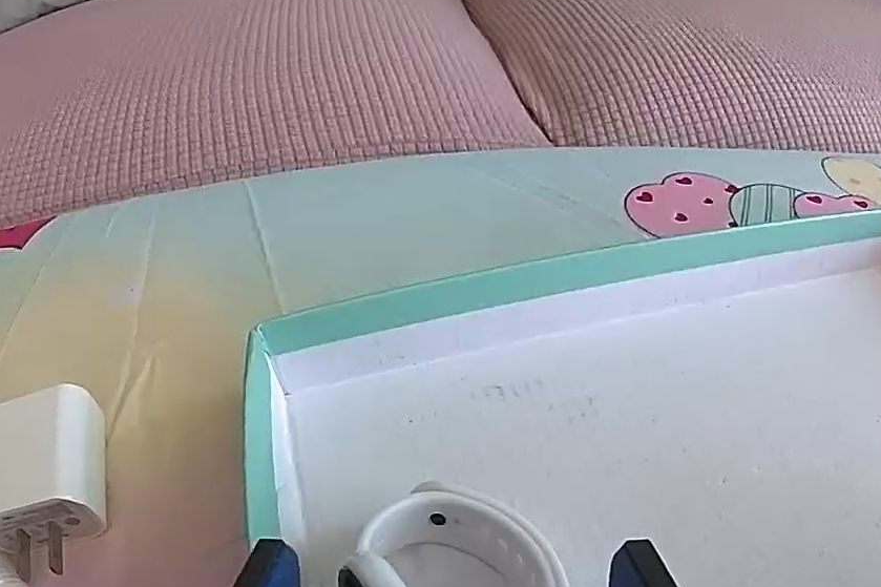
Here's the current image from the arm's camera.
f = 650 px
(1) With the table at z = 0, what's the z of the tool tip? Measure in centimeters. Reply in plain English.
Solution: To bring its tips level with the table, the hand must descend 3.3 cm.
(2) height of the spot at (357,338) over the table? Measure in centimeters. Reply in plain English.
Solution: Relative to the table, the height of the spot at (357,338) is 1.7 cm.
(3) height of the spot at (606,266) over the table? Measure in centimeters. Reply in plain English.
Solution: Relative to the table, the height of the spot at (606,266) is 2.3 cm.
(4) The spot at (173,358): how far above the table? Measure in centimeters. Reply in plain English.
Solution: Relative to the table, the height of the spot at (173,358) is 0.0 cm.
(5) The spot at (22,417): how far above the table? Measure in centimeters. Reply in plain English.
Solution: Relative to the table, the height of the spot at (22,417) is 2.2 cm.
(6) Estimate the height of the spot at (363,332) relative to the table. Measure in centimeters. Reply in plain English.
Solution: Measured up from the table, the spot at (363,332) is at 1.9 cm.
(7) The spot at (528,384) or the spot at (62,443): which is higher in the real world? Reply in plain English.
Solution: The one that's higher is the spot at (62,443).
